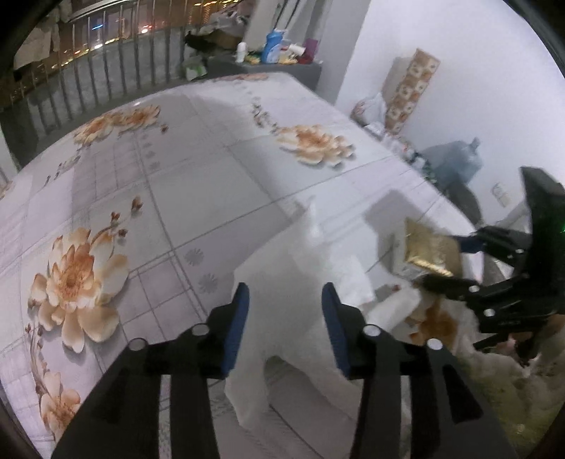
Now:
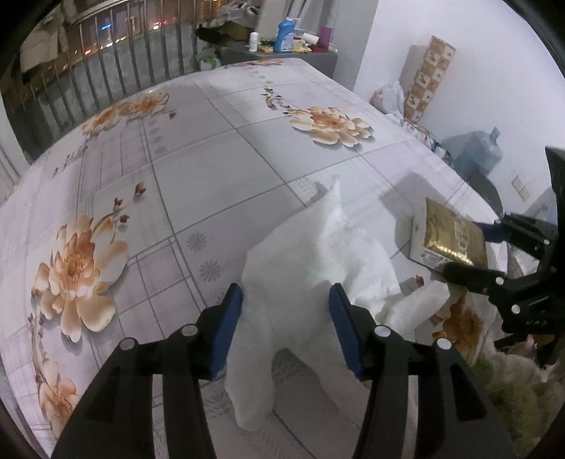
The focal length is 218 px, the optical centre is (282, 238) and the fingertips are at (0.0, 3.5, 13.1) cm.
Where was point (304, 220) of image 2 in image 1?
[290, 235]
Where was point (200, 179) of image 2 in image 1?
[194, 197]
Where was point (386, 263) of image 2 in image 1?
[362, 274]
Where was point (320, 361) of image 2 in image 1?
[310, 363]
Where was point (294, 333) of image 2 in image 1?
[284, 338]
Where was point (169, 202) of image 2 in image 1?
[166, 218]
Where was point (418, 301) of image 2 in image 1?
[393, 306]
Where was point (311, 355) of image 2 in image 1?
[301, 358]
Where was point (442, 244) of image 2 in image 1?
[421, 259]
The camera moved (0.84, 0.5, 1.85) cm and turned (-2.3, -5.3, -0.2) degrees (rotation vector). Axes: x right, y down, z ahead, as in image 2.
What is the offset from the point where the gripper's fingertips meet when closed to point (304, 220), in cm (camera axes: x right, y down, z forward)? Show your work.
Match in image 1: (290, 235)
Lens distortion: small
Without the rotation = (290, 235) rotated by (2.3, 5.3, 0.2) degrees = (310, 226)
Parallax in x = 310 − 304 = 6 px, too small to triangulate
Estimated depth ≈ 14.7 cm
Right of the camera = (x − centre x) × depth / focal length = (304 − 282) × 14.7 / 218 = 1.5 cm
Down from the camera = (y − centre y) × depth / focal length = (220 − 238) × 14.7 / 218 = -1.2 cm
Offset = (right, down, depth) − fingertips = (1.5, -1.2, 14.7) − (0.0, 3.5, 13.1) = (1.5, -4.7, 1.6) cm
Between the fingers? no
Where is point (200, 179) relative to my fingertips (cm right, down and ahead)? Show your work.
Match in image 1: (194, 197)
Lens distortion: small
Without the rotation = (194, 197) rotated by (2.3, 5.3, 0.2) degrees = (216, 189)
Parallax in x = 216 − 200 = 16 px
Pixels from centre = 216 − 282 = -66 px
Depth = (focal length × move right − pixels from centre × move ahead) / parallax = (218 × 0.84 − (-66) × 1.85) / 16 = (183.12 − (-122.1)) / 16 = 305.22 / 16 = 19.1 cm
Right of the camera ≈ -7.8 cm
Down from the camera ≈ -5.6 cm
Offset = (right, down, depth) − fingertips = (-7.8, -5.6, 19.1) − (0.0, 3.5, 13.1) = (-7.8, -9.1, 6.0) cm
Between the fingers? no
